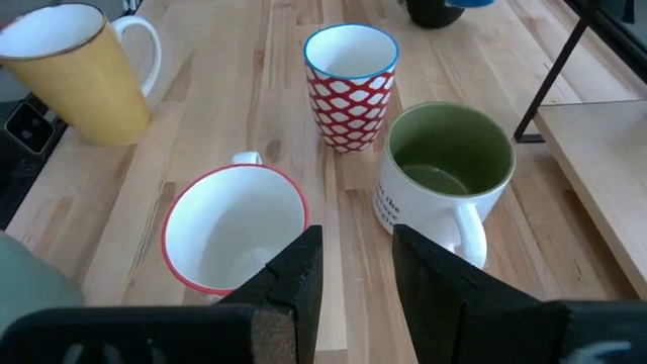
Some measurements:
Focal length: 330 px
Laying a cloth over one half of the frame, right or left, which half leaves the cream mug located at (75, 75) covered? left
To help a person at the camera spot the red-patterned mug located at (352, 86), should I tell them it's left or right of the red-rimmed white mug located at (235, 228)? right
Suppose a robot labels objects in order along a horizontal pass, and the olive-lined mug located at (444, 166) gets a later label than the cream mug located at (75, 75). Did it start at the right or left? left
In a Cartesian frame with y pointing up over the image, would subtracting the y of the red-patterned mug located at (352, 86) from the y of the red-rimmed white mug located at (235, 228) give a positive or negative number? negative
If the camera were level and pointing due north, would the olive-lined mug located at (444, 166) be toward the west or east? east
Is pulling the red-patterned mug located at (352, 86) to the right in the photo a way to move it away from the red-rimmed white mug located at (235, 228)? yes
